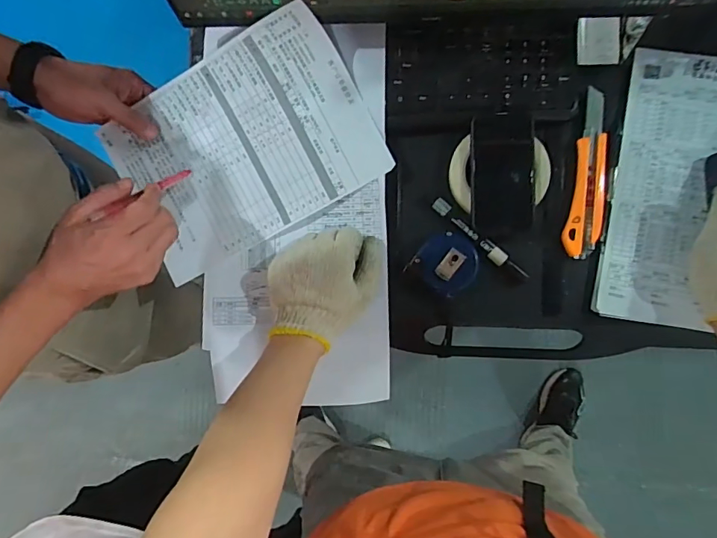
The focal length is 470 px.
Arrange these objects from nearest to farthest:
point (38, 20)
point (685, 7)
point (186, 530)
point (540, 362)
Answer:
point (186, 530)
point (685, 7)
point (540, 362)
point (38, 20)

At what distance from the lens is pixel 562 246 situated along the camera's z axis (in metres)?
0.518

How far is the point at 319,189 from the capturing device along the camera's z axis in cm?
54.1

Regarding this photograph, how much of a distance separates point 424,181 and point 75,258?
368 millimetres

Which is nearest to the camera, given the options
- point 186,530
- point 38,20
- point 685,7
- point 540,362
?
point 186,530

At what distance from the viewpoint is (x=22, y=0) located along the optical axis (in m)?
1.891

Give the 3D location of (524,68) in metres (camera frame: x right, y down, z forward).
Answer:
(0.182, -0.220, 0.515)

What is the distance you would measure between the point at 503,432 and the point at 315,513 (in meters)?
0.919

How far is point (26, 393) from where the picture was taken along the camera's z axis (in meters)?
1.489

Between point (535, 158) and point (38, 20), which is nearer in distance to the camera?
point (535, 158)

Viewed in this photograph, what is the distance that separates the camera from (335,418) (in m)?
1.436

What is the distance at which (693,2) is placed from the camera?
17.50 inches

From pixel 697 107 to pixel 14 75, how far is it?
28.39 inches

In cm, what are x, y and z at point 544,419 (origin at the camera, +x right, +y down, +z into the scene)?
(54.1, 43.9, 137.0)

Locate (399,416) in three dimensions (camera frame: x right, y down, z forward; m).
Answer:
(0.125, 0.446, 1.420)

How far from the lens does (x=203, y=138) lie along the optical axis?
1.808ft

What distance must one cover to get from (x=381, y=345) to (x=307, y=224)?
0.546 ft

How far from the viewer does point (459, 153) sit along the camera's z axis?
0.526m

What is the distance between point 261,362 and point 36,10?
2.215 m

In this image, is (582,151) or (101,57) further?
(101,57)

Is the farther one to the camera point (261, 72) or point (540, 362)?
point (540, 362)

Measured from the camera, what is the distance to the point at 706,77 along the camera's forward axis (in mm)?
514

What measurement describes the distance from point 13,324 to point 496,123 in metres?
0.526
